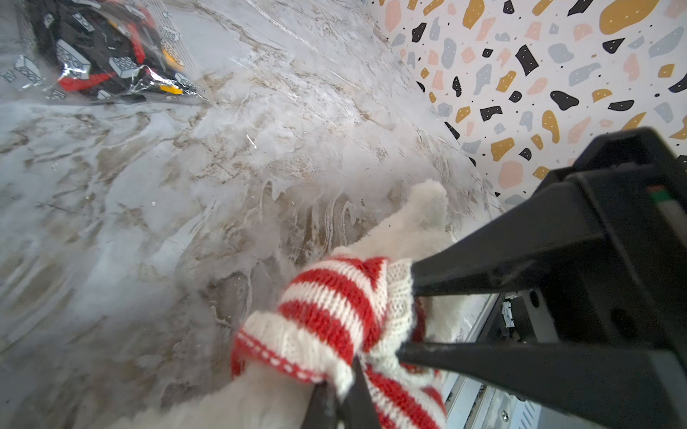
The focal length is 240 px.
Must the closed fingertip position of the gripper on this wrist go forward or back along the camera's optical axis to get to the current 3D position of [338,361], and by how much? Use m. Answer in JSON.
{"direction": "back", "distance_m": 0.021}

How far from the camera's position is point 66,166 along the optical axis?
0.17m

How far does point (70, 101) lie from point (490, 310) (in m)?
0.49

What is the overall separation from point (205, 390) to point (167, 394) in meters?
0.02

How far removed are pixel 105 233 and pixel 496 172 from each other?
717 mm

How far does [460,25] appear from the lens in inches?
22.19

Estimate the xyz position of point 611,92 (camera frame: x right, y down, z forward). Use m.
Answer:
(0.510, -0.235, 0.453)

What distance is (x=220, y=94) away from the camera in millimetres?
261

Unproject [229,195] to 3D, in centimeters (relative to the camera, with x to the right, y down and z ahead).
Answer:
(-9.9, -2.6, 21.9)

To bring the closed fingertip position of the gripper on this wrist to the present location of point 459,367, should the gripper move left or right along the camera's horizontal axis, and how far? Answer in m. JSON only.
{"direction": "right", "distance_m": 0.040}

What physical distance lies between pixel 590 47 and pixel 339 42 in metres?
0.47

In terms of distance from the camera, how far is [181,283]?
17.3cm

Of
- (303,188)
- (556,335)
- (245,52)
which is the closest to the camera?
(556,335)

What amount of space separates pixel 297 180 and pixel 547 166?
585 millimetres

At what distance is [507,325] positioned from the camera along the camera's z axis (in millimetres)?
344

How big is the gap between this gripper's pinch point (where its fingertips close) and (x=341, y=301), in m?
0.03

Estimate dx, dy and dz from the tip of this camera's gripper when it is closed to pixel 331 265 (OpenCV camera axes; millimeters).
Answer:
(-2, -36, 0)

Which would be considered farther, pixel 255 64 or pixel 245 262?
pixel 255 64

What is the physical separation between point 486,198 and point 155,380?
22.97 inches

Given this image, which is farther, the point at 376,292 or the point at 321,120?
the point at 321,120

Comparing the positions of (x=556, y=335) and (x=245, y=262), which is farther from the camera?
(x=245, y=262)

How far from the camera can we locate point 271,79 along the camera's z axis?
315 mm

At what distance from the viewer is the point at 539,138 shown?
53.4cm

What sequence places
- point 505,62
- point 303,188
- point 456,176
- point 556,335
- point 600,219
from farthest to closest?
point 505,62 → point 456,176 → point 303,188 → point 556,335 → point 600,219

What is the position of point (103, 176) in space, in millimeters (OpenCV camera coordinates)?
(-171, -34, 176)

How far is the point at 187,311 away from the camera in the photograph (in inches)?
6.62

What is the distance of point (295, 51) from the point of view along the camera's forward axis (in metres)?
0.37
